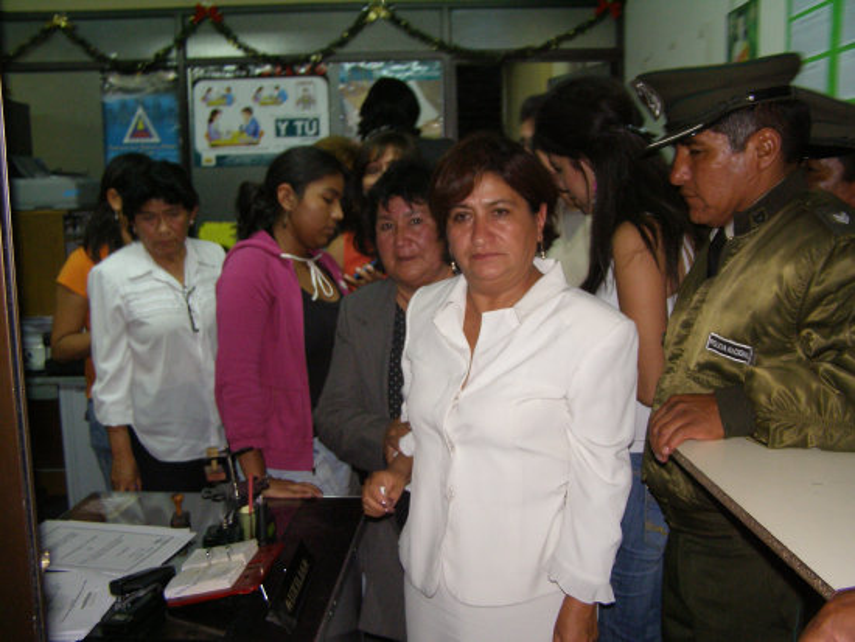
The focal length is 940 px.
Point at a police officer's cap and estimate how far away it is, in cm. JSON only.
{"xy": [714, 92], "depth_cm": 148.7}
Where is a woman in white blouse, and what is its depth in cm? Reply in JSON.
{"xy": [507, 420], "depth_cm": 141.8}
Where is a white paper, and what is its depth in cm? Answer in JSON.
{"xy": [111, 546], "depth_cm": 159.3}
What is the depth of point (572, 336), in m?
1.406
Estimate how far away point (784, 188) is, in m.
1.461
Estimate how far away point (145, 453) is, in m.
2.234
